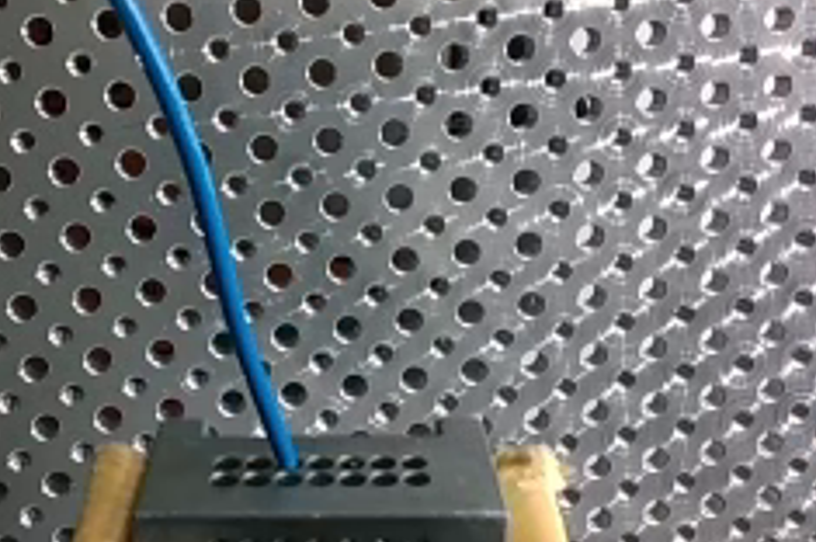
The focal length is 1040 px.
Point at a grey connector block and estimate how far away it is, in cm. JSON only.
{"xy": [362, 526], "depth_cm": 10.1}
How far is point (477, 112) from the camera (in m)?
0.31
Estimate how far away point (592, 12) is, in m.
0.30
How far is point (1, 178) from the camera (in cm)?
30.7
